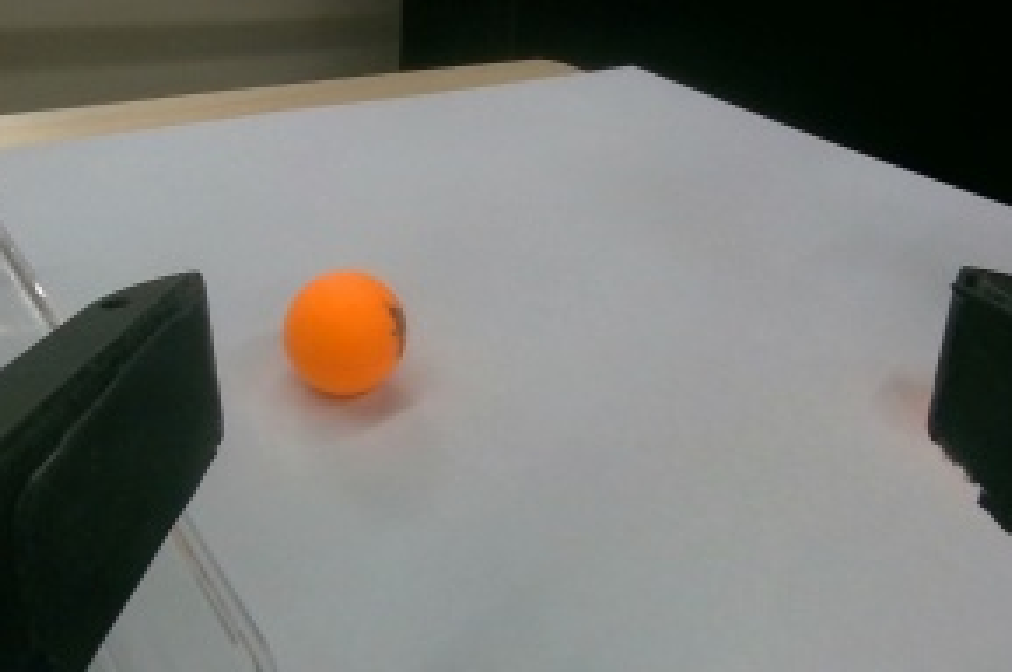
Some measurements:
Edge to edge, how wide is the orange ping-pong ball?
[A] 1.8 cm
[B] 3.7 cm

B

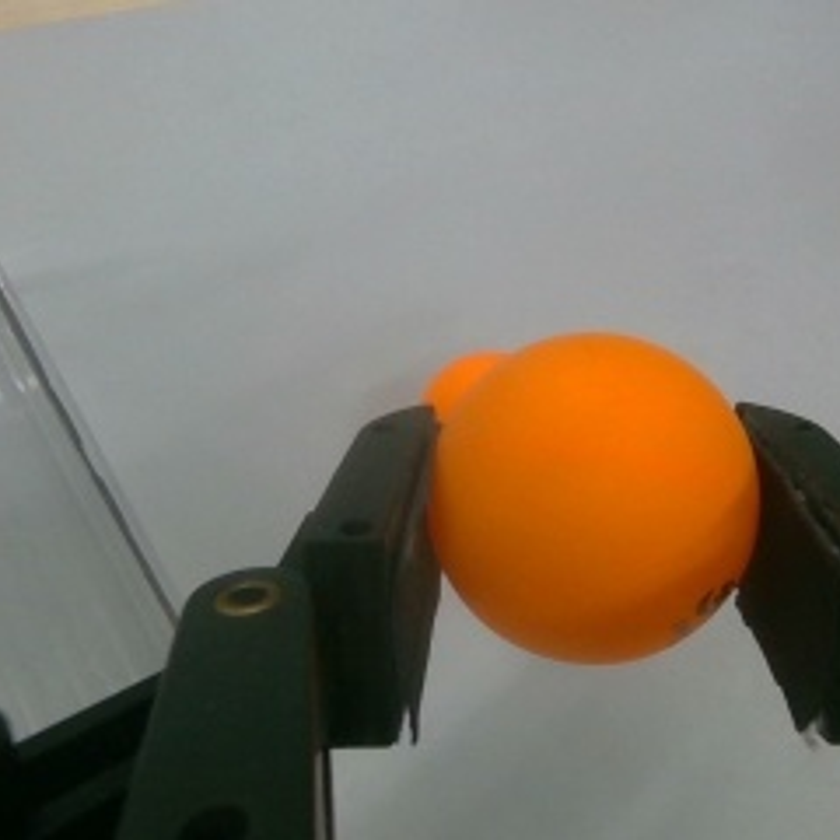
Edge to edge, how wide is the orange ball at x=596, y=474?
[A] 2.0 cm
[B] 3.4 cm
[C] 0.7 cm
[D] 1.2 cm

B

